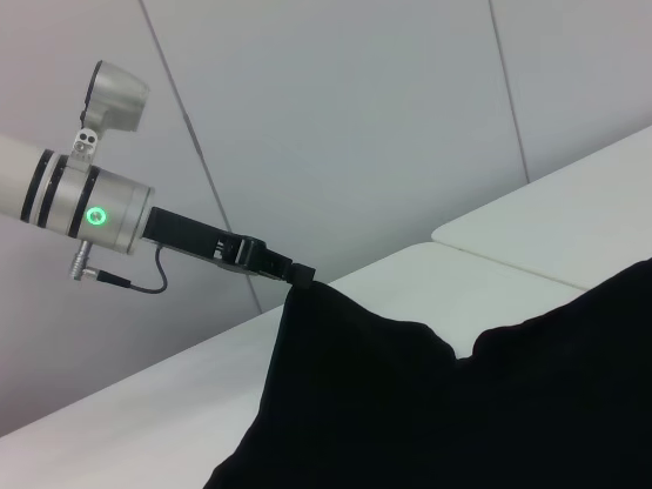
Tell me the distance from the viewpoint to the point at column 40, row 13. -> 694 mm
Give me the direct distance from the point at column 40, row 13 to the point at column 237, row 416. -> 426 mm
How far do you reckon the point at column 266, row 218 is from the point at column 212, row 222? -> 63 mm
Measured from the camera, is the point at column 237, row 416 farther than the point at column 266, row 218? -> no
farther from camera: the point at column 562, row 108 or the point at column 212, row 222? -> the point at column 562, row 108
